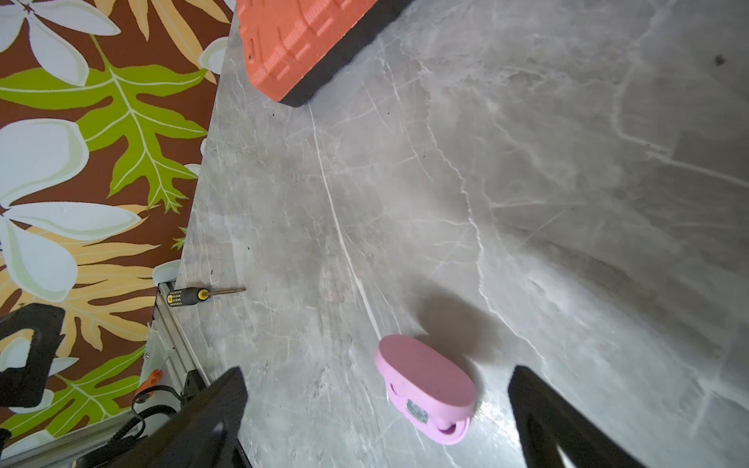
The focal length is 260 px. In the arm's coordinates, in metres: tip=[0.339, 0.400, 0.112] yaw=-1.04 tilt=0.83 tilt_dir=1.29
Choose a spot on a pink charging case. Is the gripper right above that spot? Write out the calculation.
Pink charging case: at (430, 389)
Where the gripper would land: (461, 326)
Offset right in the image: about -0.001 m
Offset up in the image: about -0.020 m
Image right, in the arm's axes = (cos(yaw), sin(yaw)) = (cos(-1.04), sin(-1.04)) = (0.506, -0.862)
Image up, in the arm's axes = (-sin(yaw), cos(yaw)) = (0.862, 0.506)
Move = offset right * image right + offset up * image up = -0.001 * (0.506, -0.862) + (-0.020) * (0.862, 0.506) = (-0.018, -0.009) m
Goal = tip + move = (0.339, 0.400) + (-0.018, -0.009) = (0.321, 0.391) m
Length of the move = sqrt((-0.018)^2 + (-0.009)^2) = 0.02012 m
Lined up (within 0.02 m)? 0.02012 >= 0.02, so no
